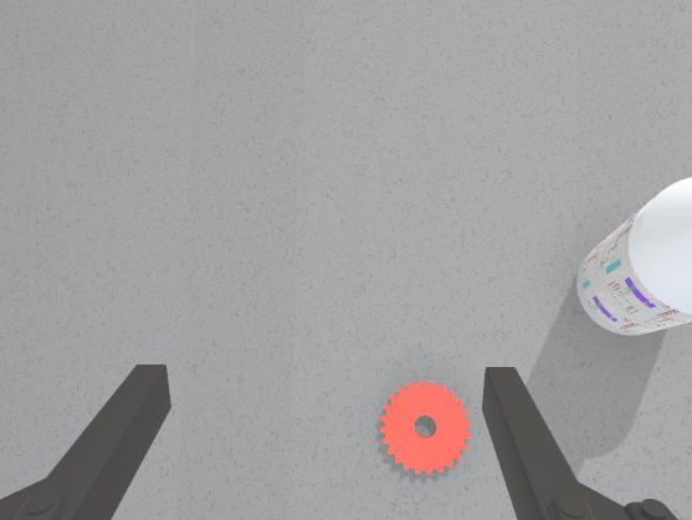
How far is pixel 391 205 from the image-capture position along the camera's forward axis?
43.1 cm

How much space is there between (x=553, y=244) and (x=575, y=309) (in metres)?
0.048

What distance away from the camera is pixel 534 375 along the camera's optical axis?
0.391m

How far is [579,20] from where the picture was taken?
0.443 meters

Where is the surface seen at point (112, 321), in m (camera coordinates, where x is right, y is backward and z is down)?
(-0.173, -0.440, 0.046)

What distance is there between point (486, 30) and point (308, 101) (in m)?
0.151

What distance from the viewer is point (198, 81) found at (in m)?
0.476

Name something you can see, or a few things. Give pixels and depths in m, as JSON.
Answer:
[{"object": "bottle", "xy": [678, 258], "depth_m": 0.262}, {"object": "gear", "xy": [431, 445], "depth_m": 0.380}]

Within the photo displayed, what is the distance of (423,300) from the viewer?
412mm

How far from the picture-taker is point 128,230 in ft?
1.491

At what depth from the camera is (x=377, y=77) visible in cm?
45.5

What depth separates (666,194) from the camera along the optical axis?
27.8 cm

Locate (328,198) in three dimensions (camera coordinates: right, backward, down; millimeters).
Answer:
(-13, -439, -46)

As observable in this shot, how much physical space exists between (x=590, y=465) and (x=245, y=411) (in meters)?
0.234

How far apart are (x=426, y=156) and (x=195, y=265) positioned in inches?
7.57
